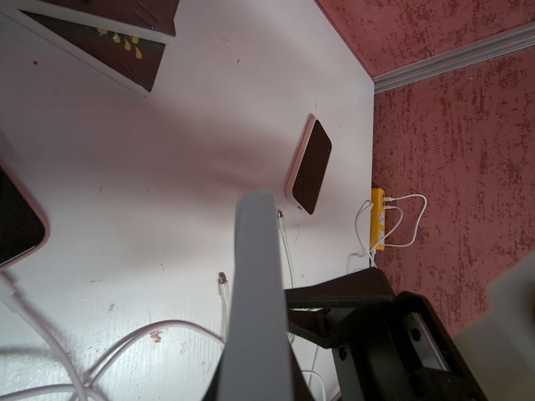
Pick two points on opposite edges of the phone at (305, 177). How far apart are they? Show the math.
True size ≈ 15.0 cm
Edges: (297, 207), (321, 124)
Size in pixels = sqrt((321 - 297)^2 + (207 - 124)^2) = 86 px
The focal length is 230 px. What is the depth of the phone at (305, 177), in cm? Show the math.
Distance from the camera = focal length * true size / size in pixels = 230 * 15.0 / 86 = 40.1 cm
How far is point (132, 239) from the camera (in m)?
0.191
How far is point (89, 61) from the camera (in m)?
0.166
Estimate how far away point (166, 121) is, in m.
0.212
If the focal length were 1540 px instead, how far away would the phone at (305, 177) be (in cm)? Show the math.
Distance from the camera = focal length * true size / size in pixels = 1540 * 15.0 / 86 = 268.6 cm
